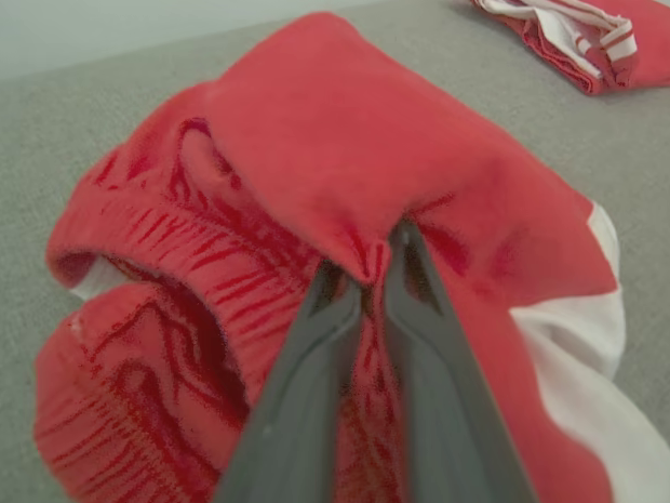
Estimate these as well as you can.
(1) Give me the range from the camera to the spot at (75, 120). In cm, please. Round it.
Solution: About 27 cm.
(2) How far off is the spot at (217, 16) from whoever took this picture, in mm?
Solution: About 480 mm.
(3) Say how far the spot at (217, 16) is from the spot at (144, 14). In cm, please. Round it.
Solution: About 7 cm.
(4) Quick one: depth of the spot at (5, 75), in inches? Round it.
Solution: About 16 in.
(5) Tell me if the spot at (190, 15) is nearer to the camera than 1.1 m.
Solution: Yes.
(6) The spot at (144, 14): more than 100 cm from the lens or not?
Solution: No.
